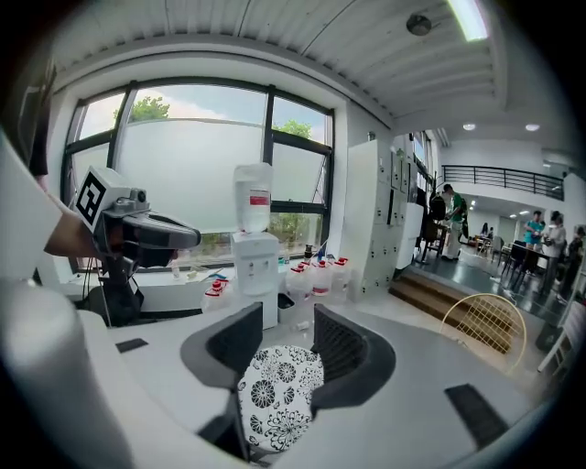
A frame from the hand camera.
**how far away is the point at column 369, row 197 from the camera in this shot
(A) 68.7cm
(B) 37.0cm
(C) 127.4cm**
C

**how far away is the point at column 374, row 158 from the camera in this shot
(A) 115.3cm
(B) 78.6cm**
A

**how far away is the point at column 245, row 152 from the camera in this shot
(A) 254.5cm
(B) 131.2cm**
B

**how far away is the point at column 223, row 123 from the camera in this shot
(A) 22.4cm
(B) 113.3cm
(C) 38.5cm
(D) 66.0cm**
B

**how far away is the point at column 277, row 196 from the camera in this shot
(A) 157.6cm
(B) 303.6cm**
A

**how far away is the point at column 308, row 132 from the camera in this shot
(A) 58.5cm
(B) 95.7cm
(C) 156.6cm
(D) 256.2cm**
C

